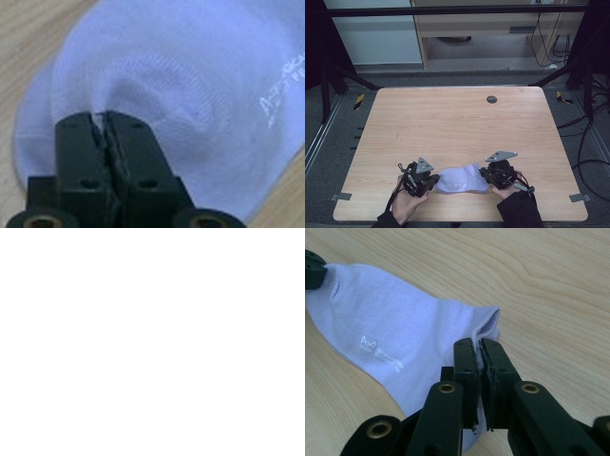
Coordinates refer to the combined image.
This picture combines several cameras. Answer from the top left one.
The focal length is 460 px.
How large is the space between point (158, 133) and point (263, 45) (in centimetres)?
7.2

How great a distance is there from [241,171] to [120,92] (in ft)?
0.163

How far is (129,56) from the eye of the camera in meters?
0.124

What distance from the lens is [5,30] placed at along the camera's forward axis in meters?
0.163

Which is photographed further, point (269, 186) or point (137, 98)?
point (269, 186)

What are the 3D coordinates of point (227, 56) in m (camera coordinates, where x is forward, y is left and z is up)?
(0.164, -0.024, 0.019)

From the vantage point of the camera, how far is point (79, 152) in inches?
3.51

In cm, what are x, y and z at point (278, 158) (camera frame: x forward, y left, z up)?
(16.3, -4.0, -1.5)

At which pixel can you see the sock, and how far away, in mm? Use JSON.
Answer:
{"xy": [195, 71], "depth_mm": 137}

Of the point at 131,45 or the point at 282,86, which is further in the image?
the point at 282,86

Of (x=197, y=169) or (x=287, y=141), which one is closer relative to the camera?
(x=197, y=169)

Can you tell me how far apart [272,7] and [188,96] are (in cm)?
7.5

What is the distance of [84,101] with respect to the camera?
11.7cm

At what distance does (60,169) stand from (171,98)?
4.8cm

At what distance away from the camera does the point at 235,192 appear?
145 mm

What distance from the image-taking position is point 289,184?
16.6 cm

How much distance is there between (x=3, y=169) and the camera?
0.142 m

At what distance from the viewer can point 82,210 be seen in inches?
3.05
